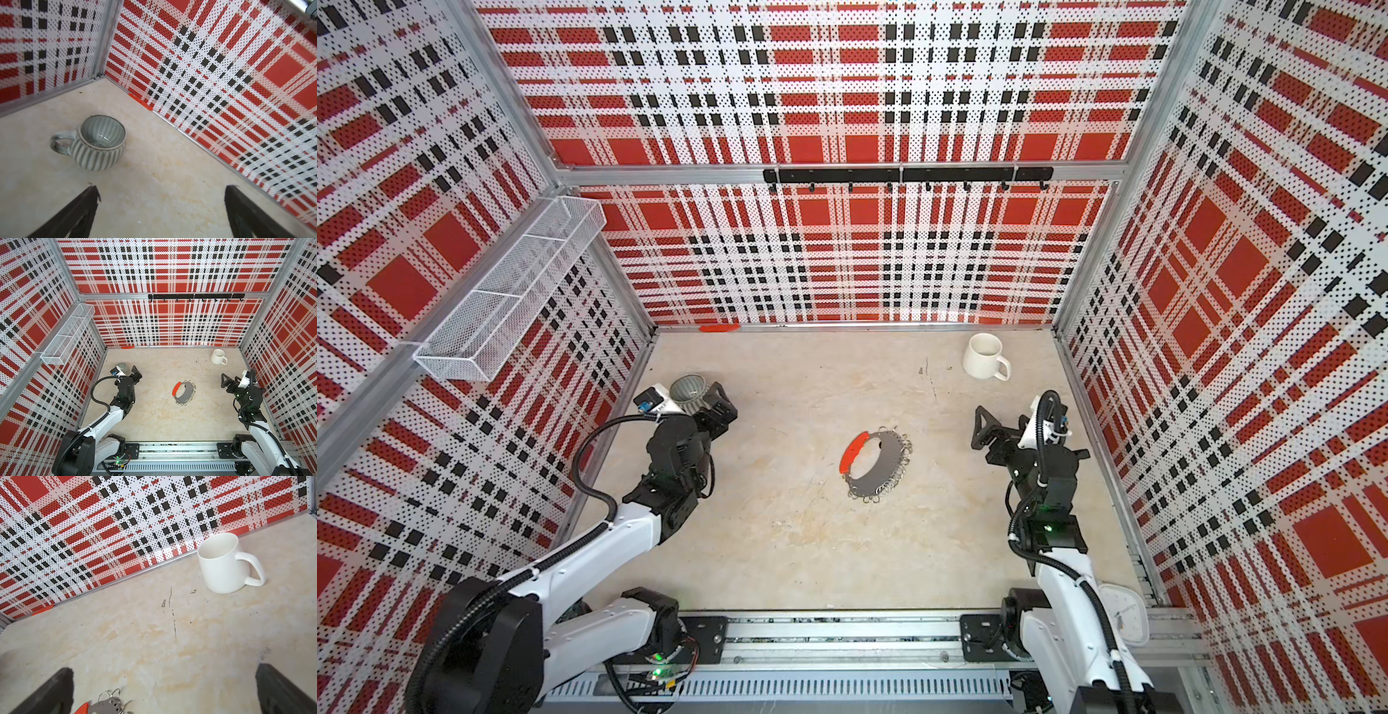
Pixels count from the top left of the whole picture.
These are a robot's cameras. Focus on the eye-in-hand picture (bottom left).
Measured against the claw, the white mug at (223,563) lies right.
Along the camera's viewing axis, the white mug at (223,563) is thirty-four centimetres out.
